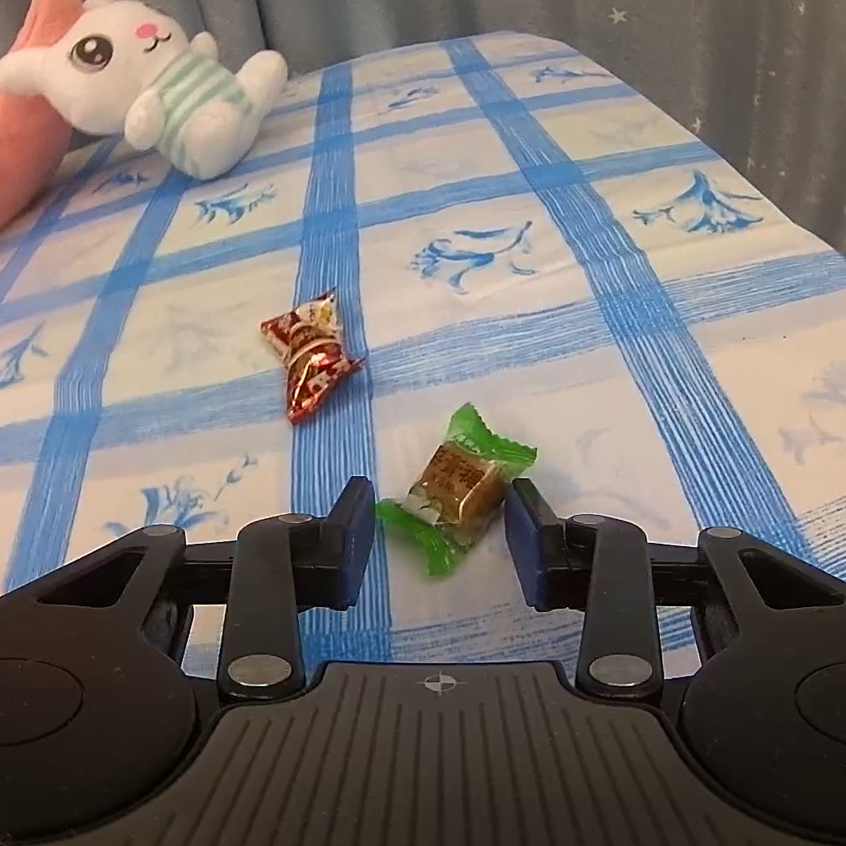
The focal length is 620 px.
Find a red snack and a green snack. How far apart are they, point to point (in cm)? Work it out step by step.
Red snack: pixel (306, 334), depth ≈ 22.4 cm
Green snack: pixel (456, 494), depth ≈ 15.2 cm
Difference in the image plane ≈ 6.7 cm
Depth difference = 22.4 - 15.2 = 7.2 cm
Distance = sqrt(difference in the image plane^2 + depth difference^2) = sqrt(6.7^2 + 7.2^2) = 9.8 cm
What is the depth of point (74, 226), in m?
0.377
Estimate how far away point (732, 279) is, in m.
0.226
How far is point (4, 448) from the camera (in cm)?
22.0
